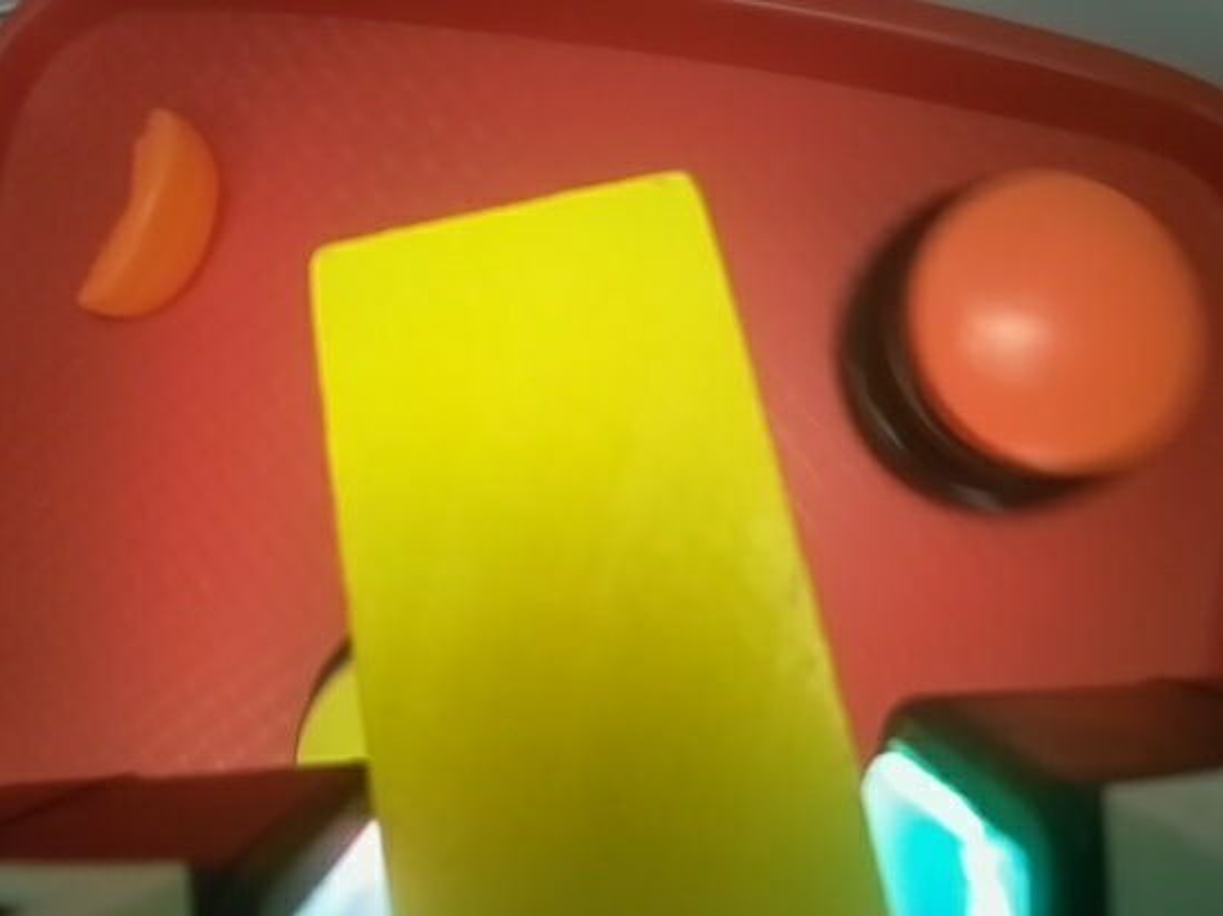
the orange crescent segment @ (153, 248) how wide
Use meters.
0.022 meters
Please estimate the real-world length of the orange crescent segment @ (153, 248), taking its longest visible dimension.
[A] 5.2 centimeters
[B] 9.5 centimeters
A
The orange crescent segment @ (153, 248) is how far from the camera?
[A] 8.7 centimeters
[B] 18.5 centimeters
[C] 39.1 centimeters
B
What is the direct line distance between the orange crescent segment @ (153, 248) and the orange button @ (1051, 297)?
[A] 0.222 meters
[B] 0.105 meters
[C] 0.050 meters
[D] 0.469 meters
A
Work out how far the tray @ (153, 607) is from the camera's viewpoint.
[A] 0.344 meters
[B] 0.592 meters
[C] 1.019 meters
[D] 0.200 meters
D
